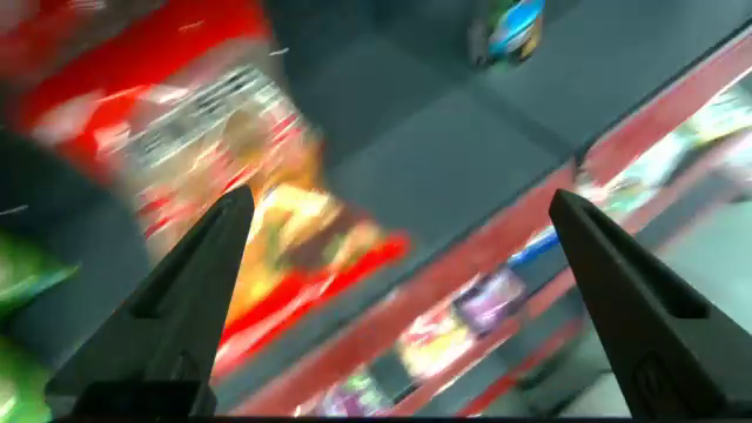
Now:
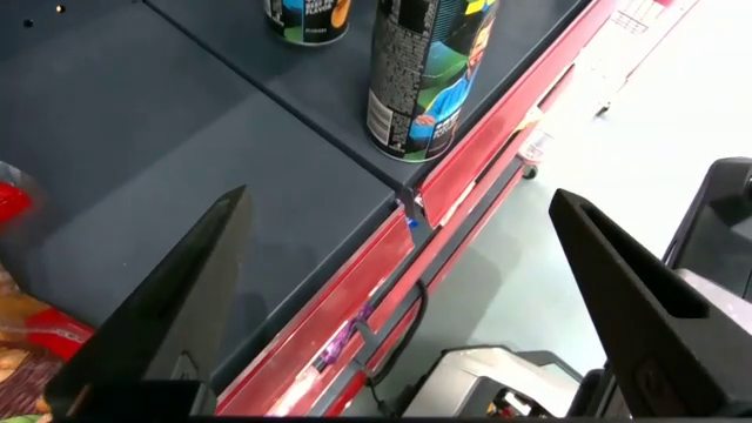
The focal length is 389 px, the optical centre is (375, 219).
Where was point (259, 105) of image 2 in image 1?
[463, 96]
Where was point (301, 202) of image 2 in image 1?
[491, 164]
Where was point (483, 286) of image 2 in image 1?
hidden
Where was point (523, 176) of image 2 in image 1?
[730, 200]
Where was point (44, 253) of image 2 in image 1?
[329, 183]
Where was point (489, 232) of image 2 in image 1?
[676, 259]
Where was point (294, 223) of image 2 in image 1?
[485, 177]
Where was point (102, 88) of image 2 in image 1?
[360, 88]
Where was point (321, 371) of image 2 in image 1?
[476, 343]
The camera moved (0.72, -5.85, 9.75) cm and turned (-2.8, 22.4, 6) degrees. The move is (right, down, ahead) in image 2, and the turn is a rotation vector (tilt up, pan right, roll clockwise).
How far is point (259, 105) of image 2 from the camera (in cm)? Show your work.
Match in image 1: (463, 96)
Lens distortion: small
Corrected for the turn = (463, 96) rotated by (2.8, -22.4, -6) degrees = (295, 75)
Shift in x = 295 - 259 = 36 px
Pixels from centre = 295 - 375 = -80 px
Depth = (focal length * move right - pixels from centre * move ahead) / shift = (389 * 0.72 - (-80) * 9.75) / 36 = (280.08 - (-780)) / 36 = 1060.08 / 36 = 29.4 cm
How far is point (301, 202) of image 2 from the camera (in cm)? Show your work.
Match in image 1: (491, 164)
Lens distortion: small
Corrected for the turn = (491, 164) rotated by (2.8, -22.4, -6) degrees = (329, 143)
Shift in y = 143 - 202 = -59 px
Pixels from centre = 143 - 219 = -76 px
Depth = (focal length * move down - pixels from centre * move ahead) / shift = (389 * (-5.85) - (-76) * 9.75) / (-59) = (-2275.65 - (-741)) / (-59) = -1534.65 / (-59) = 26.0 cm
